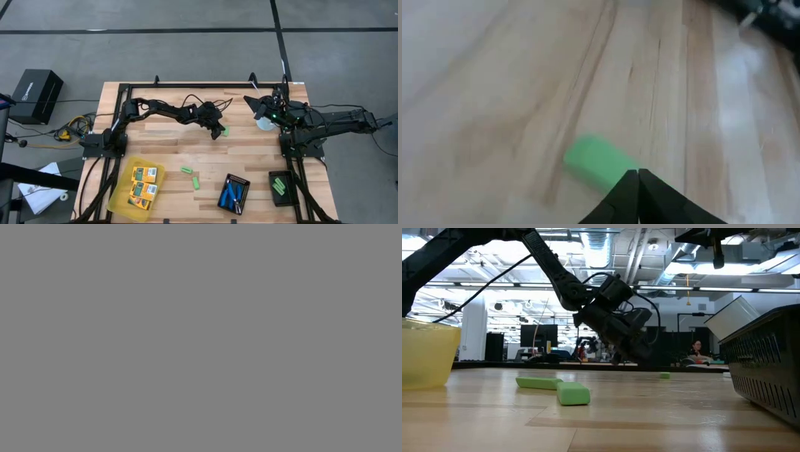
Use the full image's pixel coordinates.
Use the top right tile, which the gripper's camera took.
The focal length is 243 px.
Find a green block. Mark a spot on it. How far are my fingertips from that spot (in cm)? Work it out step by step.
Where the fingertips would meet: at (639, 178), depth ≈ 11.0 cm
Green block: at (597, 158), depth ≈ 13.0 cm
Forward = object depth - fingertip depth = 13.0 - 11.0 = 2.0 cm
Right of the fingertips ≈ -2.1 cm
Down from the fingertips ≈ -0.7 cm
Straight-line distance = √(forward² + right² + down²) = √(2.0² + (-2.1)² + (-0.7)²) = 3.0 cm
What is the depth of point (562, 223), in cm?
11.5
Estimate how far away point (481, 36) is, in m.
0.143
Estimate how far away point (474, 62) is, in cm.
13.4
